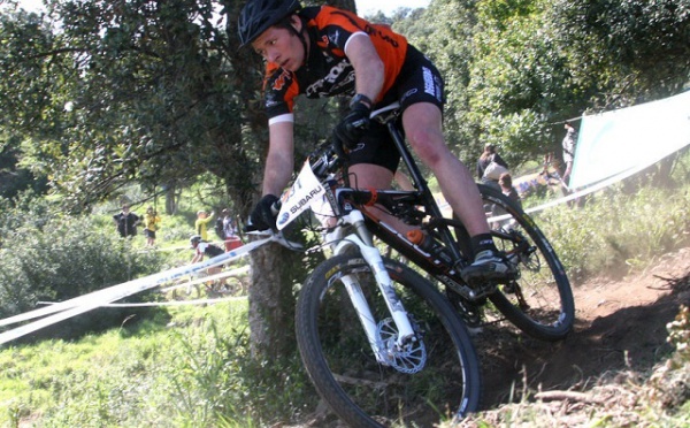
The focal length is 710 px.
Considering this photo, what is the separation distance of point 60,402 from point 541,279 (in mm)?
5964

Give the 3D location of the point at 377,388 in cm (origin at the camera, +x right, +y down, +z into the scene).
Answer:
(17, 92, 376)

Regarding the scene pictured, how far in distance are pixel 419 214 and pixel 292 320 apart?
1.59 m

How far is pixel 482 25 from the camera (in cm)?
2717

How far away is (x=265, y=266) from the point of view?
509 cm

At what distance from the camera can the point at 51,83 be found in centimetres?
580

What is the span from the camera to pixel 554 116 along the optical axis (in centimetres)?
1539

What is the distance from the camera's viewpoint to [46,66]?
5688mm

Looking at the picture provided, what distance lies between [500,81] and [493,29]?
767cm

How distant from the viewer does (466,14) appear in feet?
112

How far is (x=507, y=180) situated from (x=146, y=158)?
637cm

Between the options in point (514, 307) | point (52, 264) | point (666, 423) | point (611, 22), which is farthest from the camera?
point (52, 264)

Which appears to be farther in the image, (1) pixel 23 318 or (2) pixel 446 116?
(2) pixel 446 116

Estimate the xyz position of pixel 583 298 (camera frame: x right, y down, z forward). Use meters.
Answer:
(1.85, 0.65, 5.51)

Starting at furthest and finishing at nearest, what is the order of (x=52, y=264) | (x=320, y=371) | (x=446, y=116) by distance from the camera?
(x=446, y=116)
(x=52, y=264)
(x=320, y=371)

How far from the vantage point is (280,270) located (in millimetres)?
5074

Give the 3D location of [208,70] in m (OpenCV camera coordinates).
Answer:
(-0.94, -0.99, 4.93)

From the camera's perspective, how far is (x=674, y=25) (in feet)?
34.4

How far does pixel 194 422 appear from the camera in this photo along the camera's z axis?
12.7 feet

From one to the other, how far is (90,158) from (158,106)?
1.11 m

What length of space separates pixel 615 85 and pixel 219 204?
27.9 ft

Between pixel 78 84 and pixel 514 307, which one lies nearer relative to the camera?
pixel 514 307

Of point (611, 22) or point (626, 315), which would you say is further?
point (611, 22)
